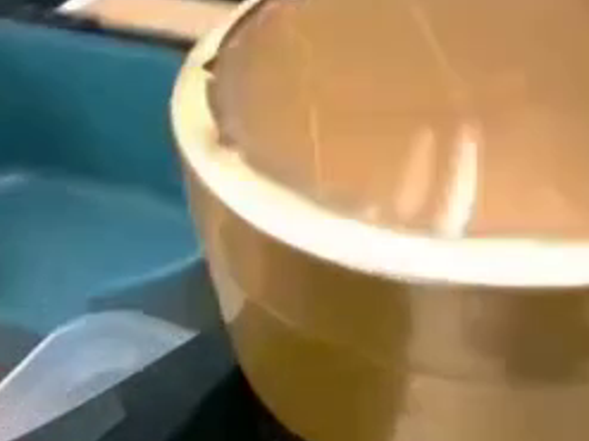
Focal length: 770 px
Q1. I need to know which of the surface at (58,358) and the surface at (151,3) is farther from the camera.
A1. surface at (151,3)

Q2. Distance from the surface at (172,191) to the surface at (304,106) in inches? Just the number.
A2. 12.6

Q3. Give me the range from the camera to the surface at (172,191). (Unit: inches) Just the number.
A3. 15.6

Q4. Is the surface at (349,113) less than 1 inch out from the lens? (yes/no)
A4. no

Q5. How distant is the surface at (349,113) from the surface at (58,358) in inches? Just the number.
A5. 7.1

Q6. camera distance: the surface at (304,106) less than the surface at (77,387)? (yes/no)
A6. yes

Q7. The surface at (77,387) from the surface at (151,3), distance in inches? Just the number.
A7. 17.0

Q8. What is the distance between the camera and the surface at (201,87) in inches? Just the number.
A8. 2.7

